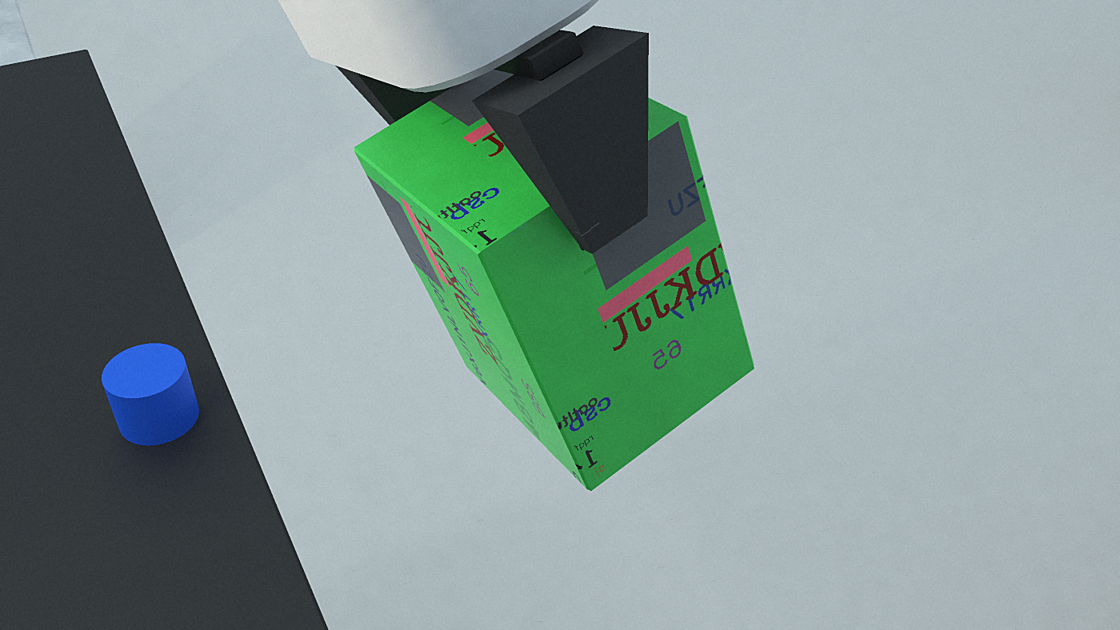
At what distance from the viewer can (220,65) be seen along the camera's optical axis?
3021 mm

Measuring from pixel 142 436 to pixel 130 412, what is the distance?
0.067ft

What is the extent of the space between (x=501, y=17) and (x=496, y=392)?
15.3 centimetres

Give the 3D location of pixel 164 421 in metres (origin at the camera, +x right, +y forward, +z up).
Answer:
(-0.237, 0.642, -0.064)

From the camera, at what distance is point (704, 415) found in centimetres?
200.0

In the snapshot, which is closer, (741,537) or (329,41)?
(329,41)

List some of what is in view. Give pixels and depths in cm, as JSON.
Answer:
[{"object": "box", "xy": [556, 301], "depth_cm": 27.8}]

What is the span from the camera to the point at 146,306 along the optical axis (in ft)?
2.459

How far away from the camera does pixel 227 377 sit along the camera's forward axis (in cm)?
206.0

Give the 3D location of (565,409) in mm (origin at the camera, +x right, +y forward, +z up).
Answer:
(1, 297, -26)

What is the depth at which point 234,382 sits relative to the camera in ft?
6.727

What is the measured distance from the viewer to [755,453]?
1.928 m

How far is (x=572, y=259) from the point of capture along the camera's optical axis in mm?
274

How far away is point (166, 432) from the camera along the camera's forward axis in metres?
0.647

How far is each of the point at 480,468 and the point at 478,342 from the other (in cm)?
159.3

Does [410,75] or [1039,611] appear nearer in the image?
[410,75]

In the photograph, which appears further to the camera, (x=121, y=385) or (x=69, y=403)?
(x=69, y=403)

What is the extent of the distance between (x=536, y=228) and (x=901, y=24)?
331.0cm
